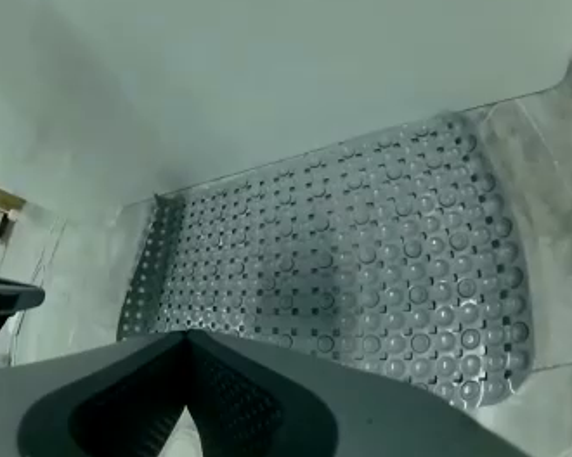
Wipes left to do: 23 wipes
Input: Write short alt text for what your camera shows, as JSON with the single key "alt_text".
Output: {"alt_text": "A bumpy, translucent grey mat lying on a pale tiled floor beside a plain white surface, with dark gripper parts in the foreground."}
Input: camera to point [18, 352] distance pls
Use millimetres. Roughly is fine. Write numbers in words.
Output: seven hundred fifty millimetres
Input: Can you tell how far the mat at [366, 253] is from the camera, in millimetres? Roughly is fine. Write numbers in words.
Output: three hundred sixty-one millimetres
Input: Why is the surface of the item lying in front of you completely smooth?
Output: It isn't smooth; it's covered in round bumps.
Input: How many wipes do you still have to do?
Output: 23 wipes
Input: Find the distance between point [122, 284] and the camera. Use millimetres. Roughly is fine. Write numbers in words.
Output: five hundred sixty-seven millimetres
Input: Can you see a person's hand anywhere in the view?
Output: No, there is no hand in view.
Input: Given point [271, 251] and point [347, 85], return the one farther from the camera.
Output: point [271, 251]
